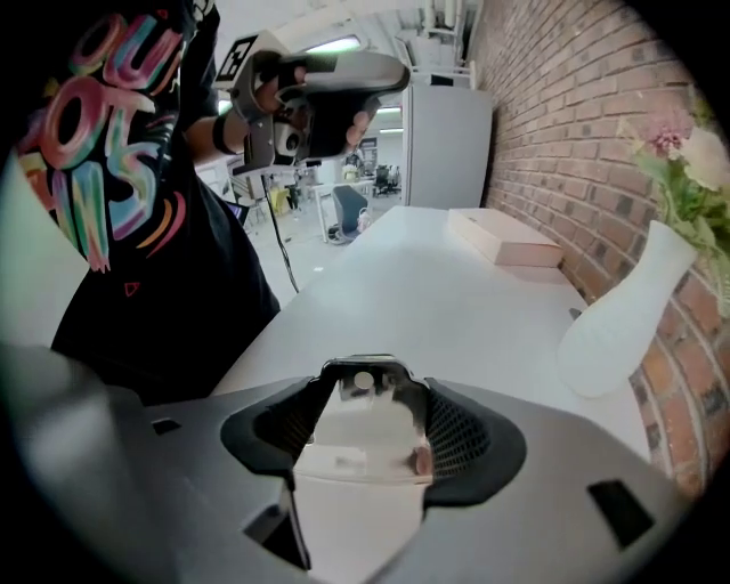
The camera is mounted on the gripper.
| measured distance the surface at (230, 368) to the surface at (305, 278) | 1.619 m |
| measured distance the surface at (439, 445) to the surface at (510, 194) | 1.145 m |
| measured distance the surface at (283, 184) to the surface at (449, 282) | 4.553 m |
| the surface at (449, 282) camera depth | 0.313 m |
